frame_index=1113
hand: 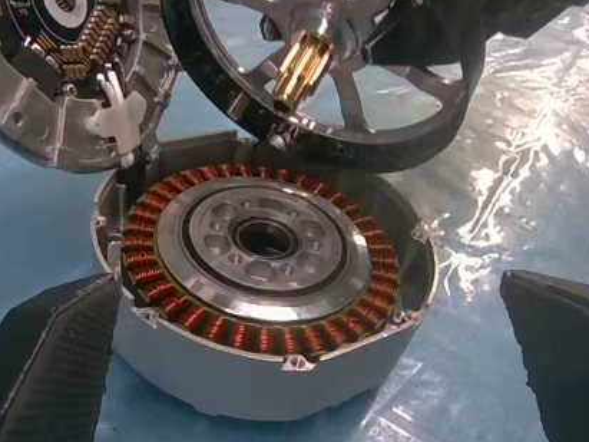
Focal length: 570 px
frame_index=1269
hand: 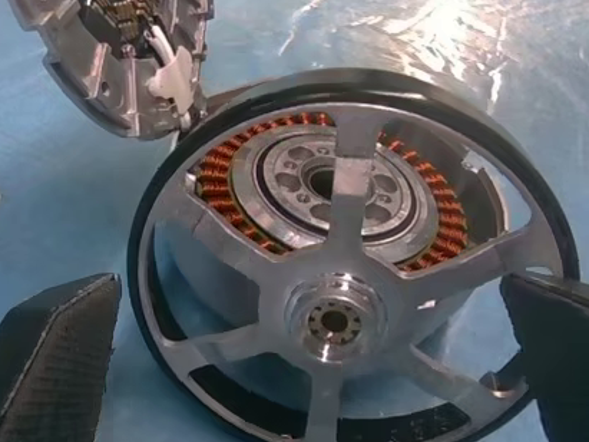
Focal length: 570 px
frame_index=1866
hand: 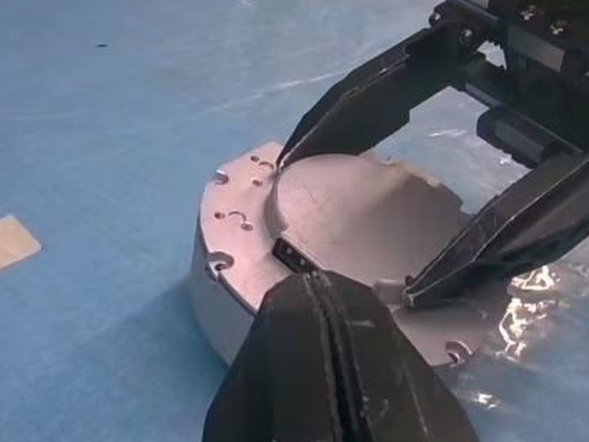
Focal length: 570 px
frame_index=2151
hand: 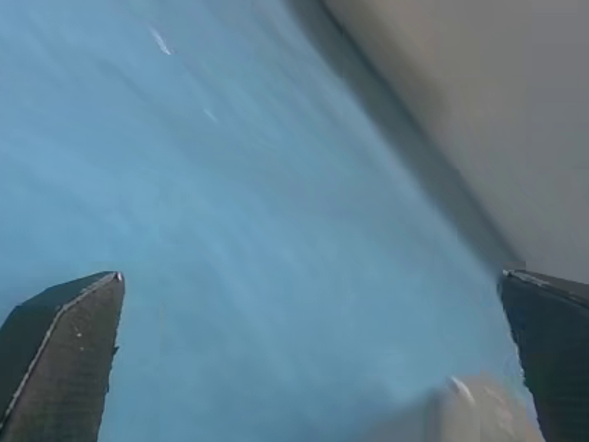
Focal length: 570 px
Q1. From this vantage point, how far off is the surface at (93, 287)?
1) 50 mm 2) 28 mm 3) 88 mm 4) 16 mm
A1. 3

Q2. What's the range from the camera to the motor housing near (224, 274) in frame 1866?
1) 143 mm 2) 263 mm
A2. 1

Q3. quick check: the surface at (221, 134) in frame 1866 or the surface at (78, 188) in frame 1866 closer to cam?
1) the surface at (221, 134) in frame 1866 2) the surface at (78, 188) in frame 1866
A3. 2

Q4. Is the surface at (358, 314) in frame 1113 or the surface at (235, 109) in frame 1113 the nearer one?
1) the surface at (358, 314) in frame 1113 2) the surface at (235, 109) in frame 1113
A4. 1

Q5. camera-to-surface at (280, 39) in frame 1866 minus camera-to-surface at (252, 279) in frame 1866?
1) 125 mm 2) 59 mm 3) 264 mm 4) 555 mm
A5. 3

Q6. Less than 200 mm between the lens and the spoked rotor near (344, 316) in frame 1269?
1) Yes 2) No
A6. 1

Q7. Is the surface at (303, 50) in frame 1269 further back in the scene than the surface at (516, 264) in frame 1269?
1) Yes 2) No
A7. 1

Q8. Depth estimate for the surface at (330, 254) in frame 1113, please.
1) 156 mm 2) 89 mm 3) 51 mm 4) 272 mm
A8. 1

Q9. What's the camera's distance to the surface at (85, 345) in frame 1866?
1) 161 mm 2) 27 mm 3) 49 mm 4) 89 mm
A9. 1

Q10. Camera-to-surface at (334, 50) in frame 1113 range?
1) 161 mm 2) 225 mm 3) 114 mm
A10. 1

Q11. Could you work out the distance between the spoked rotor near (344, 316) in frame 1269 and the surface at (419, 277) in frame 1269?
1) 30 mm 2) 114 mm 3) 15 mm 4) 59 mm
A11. 3

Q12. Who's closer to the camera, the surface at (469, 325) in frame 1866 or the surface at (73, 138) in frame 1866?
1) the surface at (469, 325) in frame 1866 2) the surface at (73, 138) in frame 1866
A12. 1

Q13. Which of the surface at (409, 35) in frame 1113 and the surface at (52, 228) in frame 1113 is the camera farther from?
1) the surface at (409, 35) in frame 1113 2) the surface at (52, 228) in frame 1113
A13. 2

